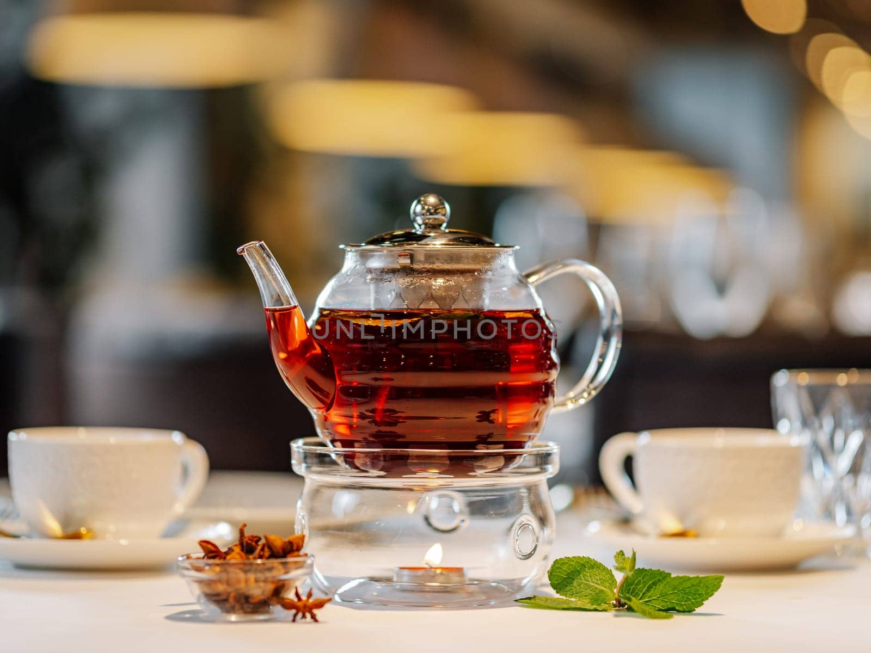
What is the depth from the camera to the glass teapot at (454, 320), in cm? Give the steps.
Edge pixels: (265, 320), (621, 320)
True span parallel to the image plane: about 17.8 cm
Span in pixels = 621 - 265 = 356 px
Focal length: about 2430 px
Depth = focal length * true span / span in pixels = 2430 * 17.8 / 356 = 121.5 cm
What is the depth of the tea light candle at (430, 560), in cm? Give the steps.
Edge pixels: (393, 569), (464, 572)
True span parallel to the image plane: about 3.5 cm
Span in pixels = sqrt((464 - 393)^2 + (572 - 569)^2) = 71 px
Depth = focal length * true span / span in pixels = 2430 * 3.5 / 71 = 119.8 cm
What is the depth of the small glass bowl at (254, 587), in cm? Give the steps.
Edge pixels: (178, 569), (311, 572)
True span parallel to the image plane: about 6.2 cm
Span in pixels = sqrt((311 - 178)^2 + (572 - 569)^2) = 133 px
Depth = focal length * true span / span in pixels = 2430 * 6.2 / 133 = 113.3 cm
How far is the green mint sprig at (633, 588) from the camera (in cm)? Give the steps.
Edge pixels: (518, 601), (723, 576)
True span parallel to the image plane: about 10.0 cm
Span in pixels = sqrt((723 - 518)^2 + (601 - 576)^2) = 207 px
Depth = focal length * true span / span in pixels = 2430 * 10.0 / 207 = 117.4 cm
